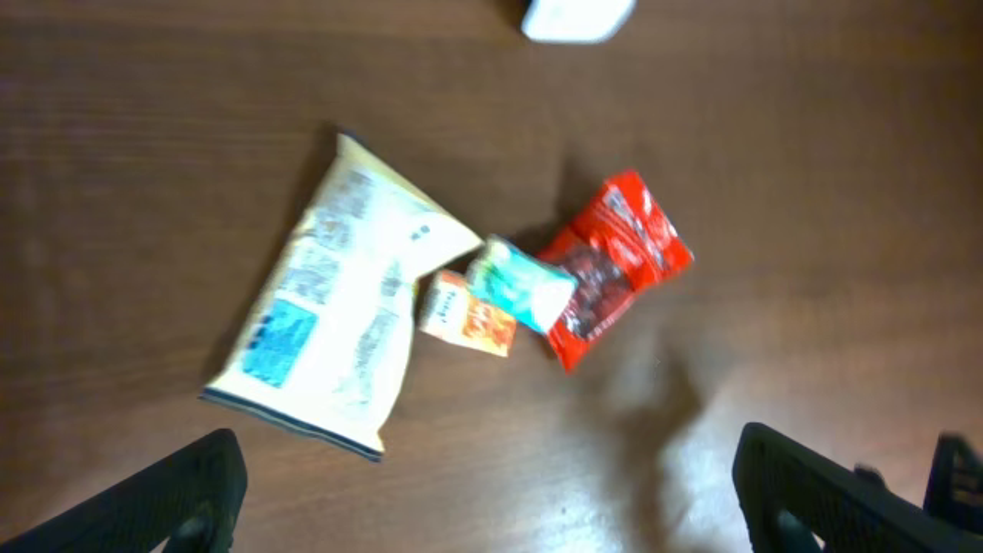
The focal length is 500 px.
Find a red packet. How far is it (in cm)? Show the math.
Position in the image: (619, 248)
Endpoints: (564, 229), (631, 303)
Apparent span = sqrt((631 - 564)**2 + (303 - 229)**2) = 100 px
Physical span ~ 8.9 cm
Distance from the camera = focal length * physical span / apparent span = 500 * 8.9 / 100 = 44.5 cm
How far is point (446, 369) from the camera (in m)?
0.429
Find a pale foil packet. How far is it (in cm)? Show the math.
Position in the image: (315, 366)
Endpoints: (290, 428), (417, 189)
Apparent span = sqrt((417 - 290)**2 + (428 - 189)**2) = 271 px
Physical span ~ 19.9 cm
Distance from the camera = focal length * physical span / apparent span = 500 * 19.9 / 271 = 36.7 cm
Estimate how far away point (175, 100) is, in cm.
36.8
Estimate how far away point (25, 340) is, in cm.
33.7
